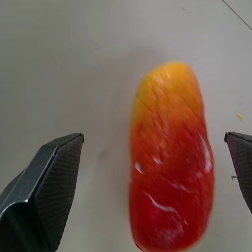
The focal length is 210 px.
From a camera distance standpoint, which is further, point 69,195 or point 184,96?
point 184,96

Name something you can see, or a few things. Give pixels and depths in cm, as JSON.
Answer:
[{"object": "mango", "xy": [170, 157], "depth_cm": 10.2}]

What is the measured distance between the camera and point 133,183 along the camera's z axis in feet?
0.340

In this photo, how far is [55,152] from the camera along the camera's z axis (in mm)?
73

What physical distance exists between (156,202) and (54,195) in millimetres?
49

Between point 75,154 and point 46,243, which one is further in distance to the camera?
point 75,154

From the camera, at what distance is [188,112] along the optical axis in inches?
4.64

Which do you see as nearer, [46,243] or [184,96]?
[46,243]

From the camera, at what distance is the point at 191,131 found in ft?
0.358

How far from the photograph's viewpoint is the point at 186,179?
0.101 meters

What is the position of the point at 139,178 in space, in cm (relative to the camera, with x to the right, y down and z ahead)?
(0.7, 2.6, 10.2)

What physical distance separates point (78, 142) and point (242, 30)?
0.253 meters

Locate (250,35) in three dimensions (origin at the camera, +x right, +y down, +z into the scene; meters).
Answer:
(0.155, -0.114, 0.249)

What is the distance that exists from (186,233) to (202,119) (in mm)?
65

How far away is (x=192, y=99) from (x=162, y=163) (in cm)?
4.7

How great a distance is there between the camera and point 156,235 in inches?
3.66

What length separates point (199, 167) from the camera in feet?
0.346

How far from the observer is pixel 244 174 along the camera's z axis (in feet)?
0.275
